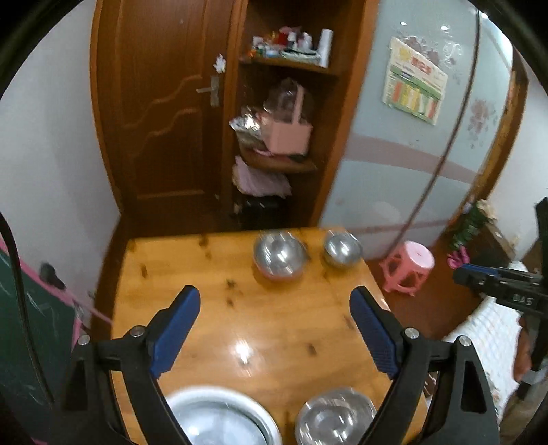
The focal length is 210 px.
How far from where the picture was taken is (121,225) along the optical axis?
131.8 centimetres

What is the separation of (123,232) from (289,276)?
4.827 feet

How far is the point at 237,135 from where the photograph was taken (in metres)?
1.006

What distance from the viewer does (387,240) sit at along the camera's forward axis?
1.337 metres

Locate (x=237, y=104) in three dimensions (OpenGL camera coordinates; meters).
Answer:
(-0.204, 0.741, -1.052)

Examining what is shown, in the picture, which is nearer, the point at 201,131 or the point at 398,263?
the point at 201,131

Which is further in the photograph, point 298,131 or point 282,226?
point 282,226

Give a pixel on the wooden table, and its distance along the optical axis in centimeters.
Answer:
(274,329), 40.3 centimeters

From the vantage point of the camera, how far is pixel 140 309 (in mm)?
377

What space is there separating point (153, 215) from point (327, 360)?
157.3cm

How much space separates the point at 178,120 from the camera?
1036 mm

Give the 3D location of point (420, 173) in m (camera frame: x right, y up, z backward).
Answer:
(0.814, 0.325, -0.927)

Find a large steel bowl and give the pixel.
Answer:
(337, 421)

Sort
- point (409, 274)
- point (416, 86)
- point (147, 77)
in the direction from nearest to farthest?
1. point (416, 86)
2. point (147, 77)
3. point (409, 274)

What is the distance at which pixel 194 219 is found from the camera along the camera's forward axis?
1.532 meters

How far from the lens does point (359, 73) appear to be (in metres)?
0.501

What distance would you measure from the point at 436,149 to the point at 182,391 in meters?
1.391

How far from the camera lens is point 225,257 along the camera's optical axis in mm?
516

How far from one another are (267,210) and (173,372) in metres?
0.941
